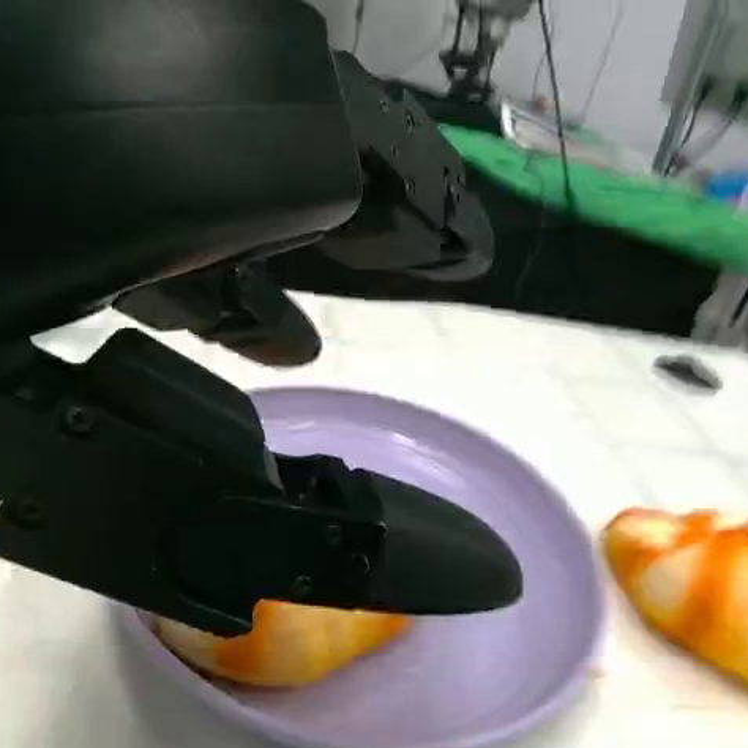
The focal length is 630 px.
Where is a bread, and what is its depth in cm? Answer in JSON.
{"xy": [275, 638], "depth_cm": 19.2}
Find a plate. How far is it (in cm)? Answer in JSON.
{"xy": [521, 632], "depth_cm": 23.8}
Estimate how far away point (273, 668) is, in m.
0.193
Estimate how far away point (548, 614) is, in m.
0.241
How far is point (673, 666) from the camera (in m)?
0.243
